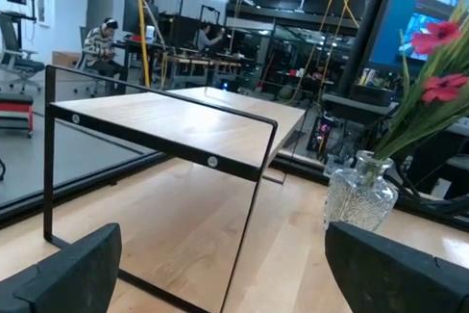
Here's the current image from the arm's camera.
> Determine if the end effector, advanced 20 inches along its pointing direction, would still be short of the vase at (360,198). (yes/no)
no
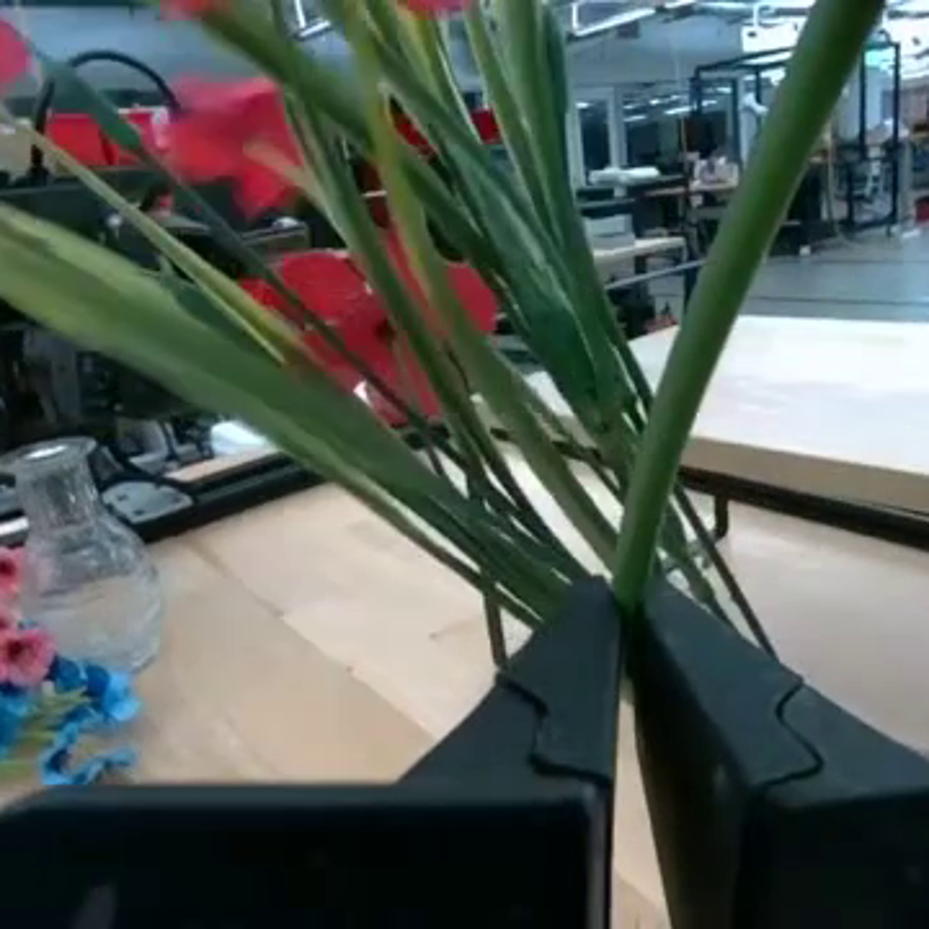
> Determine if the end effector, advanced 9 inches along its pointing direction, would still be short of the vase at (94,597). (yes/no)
yes
